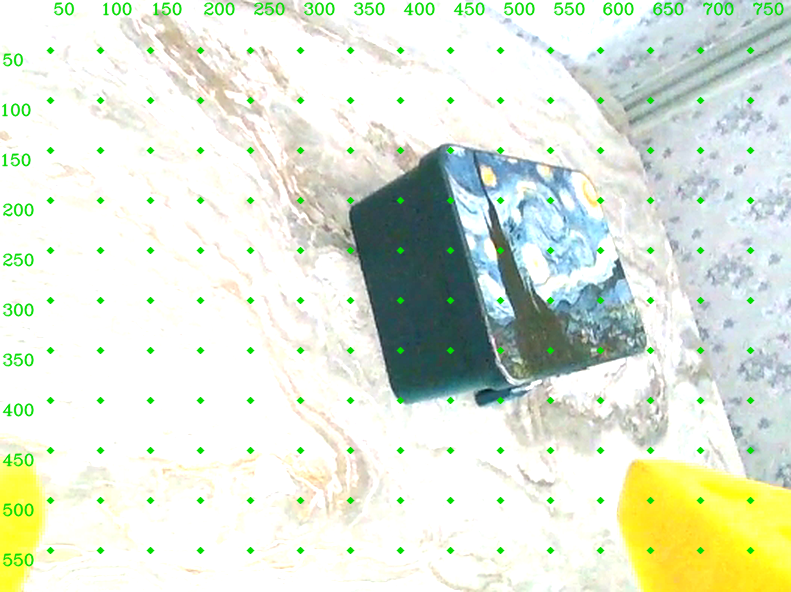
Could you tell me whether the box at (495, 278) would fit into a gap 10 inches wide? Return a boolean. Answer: true
